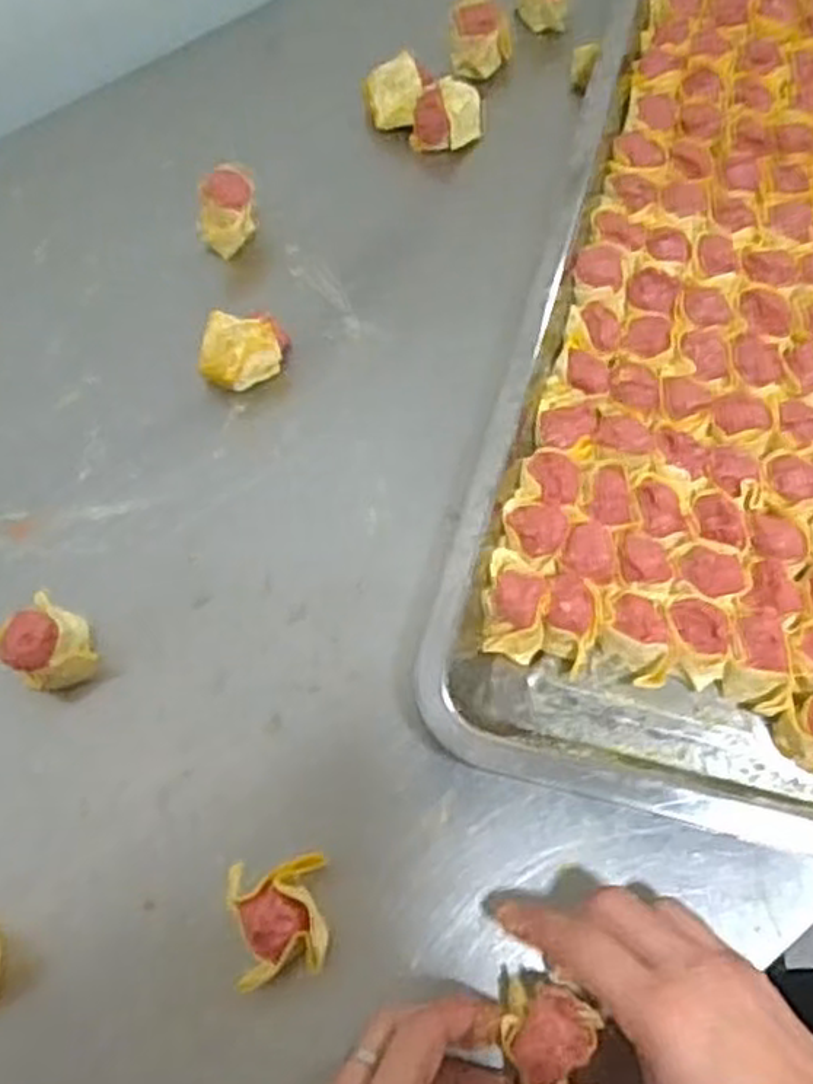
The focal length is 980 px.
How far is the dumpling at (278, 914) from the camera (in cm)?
40.4
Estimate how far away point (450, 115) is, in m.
0.565
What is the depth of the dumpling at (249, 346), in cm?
51.5
